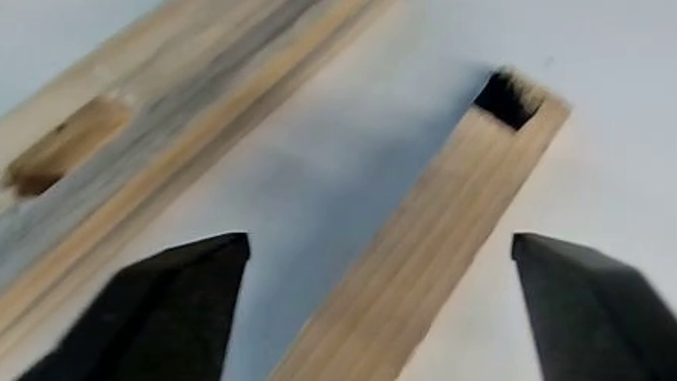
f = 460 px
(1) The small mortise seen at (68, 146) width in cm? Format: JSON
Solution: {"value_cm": 1.2}
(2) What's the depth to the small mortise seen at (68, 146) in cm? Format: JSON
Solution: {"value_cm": 12.2}
